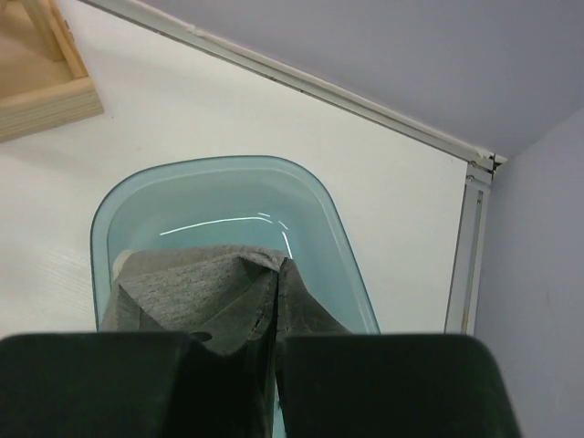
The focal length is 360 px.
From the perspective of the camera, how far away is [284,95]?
1.790 feet

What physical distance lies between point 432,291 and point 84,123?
0.506 m

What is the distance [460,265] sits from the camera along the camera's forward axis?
50.9 centimetres

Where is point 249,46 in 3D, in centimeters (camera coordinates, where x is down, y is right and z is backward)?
(-27.8, -7.0, -57.2)

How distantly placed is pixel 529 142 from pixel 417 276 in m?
0.290

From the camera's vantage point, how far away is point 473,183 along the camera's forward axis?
568 mm

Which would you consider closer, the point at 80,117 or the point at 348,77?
the point at 80,117

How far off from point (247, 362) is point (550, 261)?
493 millimetres

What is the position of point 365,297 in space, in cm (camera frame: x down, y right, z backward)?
(7.5, 7.2, -36.1)

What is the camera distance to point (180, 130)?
0.488 metres

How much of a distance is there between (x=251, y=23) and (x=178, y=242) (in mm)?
352

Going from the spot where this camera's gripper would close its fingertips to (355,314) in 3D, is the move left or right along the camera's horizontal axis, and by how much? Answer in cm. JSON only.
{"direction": "right", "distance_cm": 6.8}

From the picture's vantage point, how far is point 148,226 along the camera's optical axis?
1.300ft

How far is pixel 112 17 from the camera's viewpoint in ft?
1.757

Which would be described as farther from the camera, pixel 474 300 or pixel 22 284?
pixel 474 300

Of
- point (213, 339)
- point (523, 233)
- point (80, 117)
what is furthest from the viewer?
point (523, 233)

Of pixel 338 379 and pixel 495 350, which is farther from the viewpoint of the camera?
pixel 495 350

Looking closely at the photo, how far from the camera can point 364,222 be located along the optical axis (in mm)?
494

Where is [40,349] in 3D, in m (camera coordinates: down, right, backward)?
(0.012, -0.024, -0.034)

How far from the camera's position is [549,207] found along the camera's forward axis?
1.539 ft

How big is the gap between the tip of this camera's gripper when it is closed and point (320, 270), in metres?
0.259

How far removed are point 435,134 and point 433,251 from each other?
203 mm

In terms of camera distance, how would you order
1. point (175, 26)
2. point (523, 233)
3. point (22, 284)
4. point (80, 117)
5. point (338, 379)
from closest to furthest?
point (338, 379), point (22, 284), point (80, 117), point (523, 233), point (175, 26)

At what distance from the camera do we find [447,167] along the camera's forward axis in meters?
0.559

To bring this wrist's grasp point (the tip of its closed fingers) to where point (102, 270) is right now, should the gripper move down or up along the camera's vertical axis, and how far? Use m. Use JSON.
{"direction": "down", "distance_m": 0.027}

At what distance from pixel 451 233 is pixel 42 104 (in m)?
0.551

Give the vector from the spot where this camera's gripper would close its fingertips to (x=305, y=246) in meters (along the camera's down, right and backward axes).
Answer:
(0.010, 0.019, -0.272)
